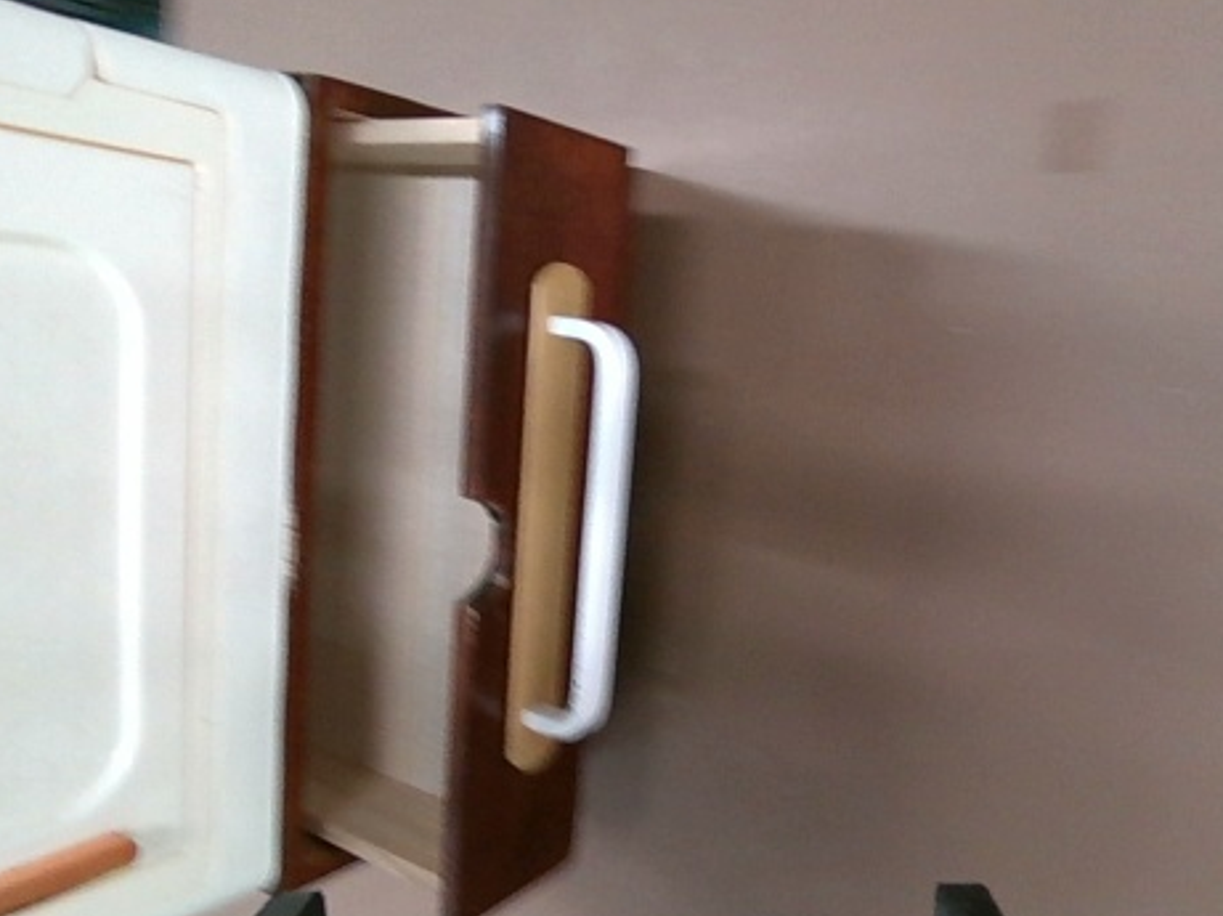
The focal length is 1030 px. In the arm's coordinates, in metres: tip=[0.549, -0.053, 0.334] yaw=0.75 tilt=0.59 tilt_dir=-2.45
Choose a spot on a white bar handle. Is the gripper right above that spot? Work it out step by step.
White bar handle: pixel (600, 529)
Going straight down, the gripper lands at: (1093, 559)
Error right in the picture ≈ -0.157 m
Error up in the picture ≈ 0.018 m
Picture right, in the arm's axes = (cos(yaw), sin(yaw)) = (cos(0.75), sin(0.75)) = (0.732, 0.682)
Picture up, in the arm's axes = (-sin(yaw), cos(yaw)) = (-0.682, 0.732)
Move = error right * picture right + error up * picture up = -0.157 * (0.732, 0.682) + 0.018 * (-0.682, 0.732) = (-0.127, -0.094) m
Target = tip + move = (0.549, -0.053) + (-0.127, -0.094) = (0.422, -0.147) m
Distance to move = sqrt((-0.127)^2 + (-0.094)^2) = 0.158 m
Lined up (within 0.02 m)? 0.158 >= 0.02, so no
